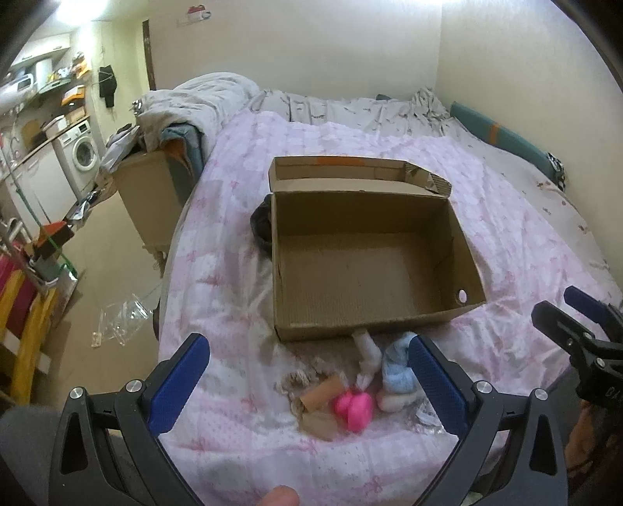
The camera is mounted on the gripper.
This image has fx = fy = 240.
Q: camera distance: the surface at (310, 233) less than the pink ball near (354, 411)? (Y/N)
A: N.
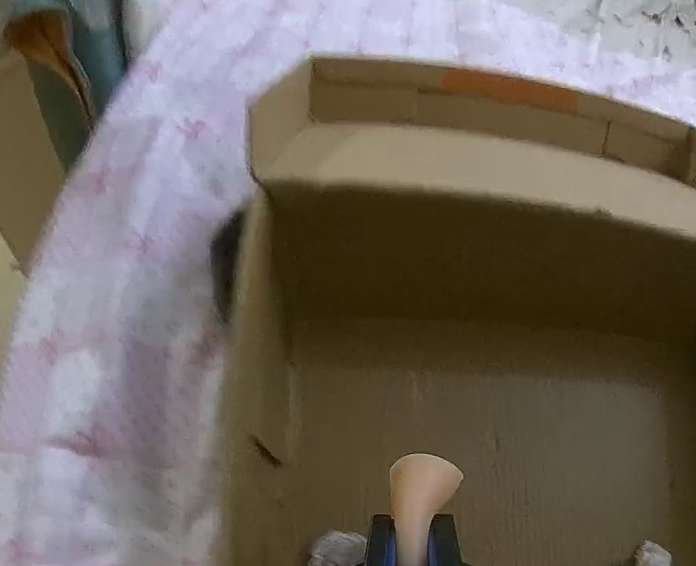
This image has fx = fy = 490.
Q: camera distance: the surface at (181, 481) less than the surface at (331, 119)? (Y/N)
A: Y.
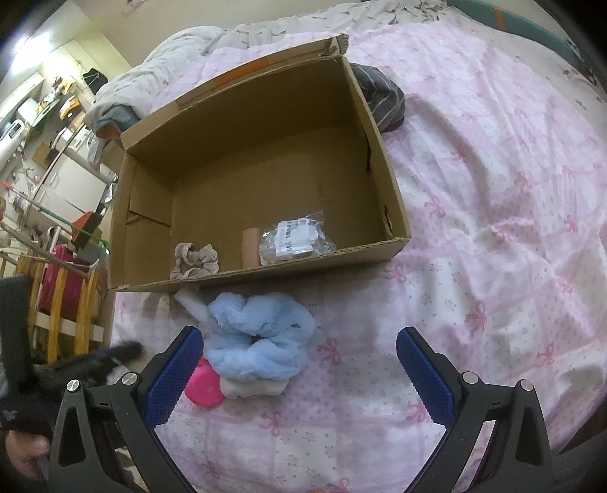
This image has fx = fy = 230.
Q: camera distance: the surface at (233, 220) less than the box near (264, 113)? (Y/N)
A: N.
